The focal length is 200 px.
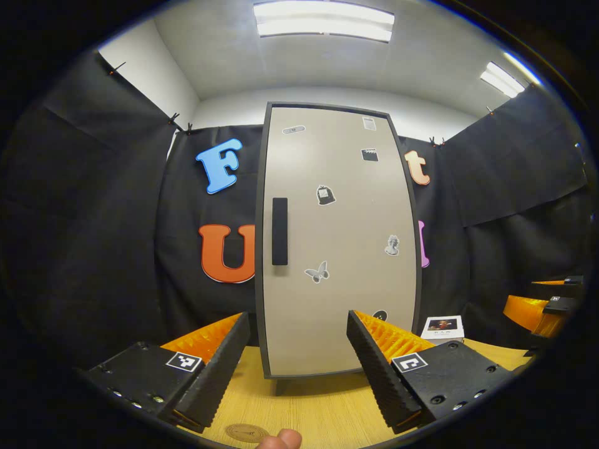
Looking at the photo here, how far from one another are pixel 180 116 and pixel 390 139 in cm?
186.1

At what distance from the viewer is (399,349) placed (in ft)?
0.266

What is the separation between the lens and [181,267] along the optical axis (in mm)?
766

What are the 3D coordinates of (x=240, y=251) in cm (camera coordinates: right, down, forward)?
(-24.6, 12.5, 80.0)

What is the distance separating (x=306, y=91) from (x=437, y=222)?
5.854ft

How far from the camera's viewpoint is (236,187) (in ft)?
2.960

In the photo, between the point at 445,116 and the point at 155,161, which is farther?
the point at 445,116

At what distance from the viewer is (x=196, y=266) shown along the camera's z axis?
2.545ft

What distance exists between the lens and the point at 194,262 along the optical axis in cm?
77.9

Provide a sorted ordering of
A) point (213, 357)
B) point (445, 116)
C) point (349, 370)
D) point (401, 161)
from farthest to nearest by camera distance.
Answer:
point (445, 116) → point (401, 161) → point (349, 370) → point (213, 357)

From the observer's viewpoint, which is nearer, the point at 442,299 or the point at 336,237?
the point at 336,237

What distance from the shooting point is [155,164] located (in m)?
0.776

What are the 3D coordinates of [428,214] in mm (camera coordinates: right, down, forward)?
(715, -67, 945)

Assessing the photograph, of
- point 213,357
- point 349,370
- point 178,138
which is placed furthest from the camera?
point 178,138

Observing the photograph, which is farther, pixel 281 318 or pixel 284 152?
pixel 284 152

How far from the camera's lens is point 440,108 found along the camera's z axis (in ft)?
4.876

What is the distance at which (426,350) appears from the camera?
0.067m

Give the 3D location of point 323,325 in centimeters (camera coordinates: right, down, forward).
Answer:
(5.0, 24.1, 37.0)

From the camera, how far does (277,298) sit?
37.6 centimetres

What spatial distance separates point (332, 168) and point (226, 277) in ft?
2.097

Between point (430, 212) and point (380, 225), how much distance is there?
30.00 inches

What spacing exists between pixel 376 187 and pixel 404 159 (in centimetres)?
14.6

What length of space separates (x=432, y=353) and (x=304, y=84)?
2317 mm
